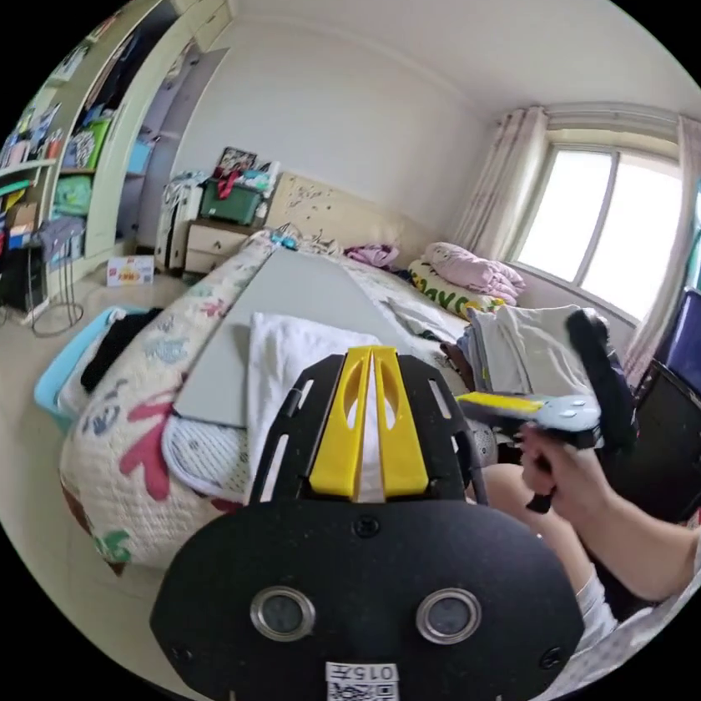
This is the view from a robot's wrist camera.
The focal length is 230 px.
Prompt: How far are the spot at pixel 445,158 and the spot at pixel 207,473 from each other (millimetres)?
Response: 3341

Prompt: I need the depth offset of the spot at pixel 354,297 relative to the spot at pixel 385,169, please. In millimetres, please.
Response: -1131

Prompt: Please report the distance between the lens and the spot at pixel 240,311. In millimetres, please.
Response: 542

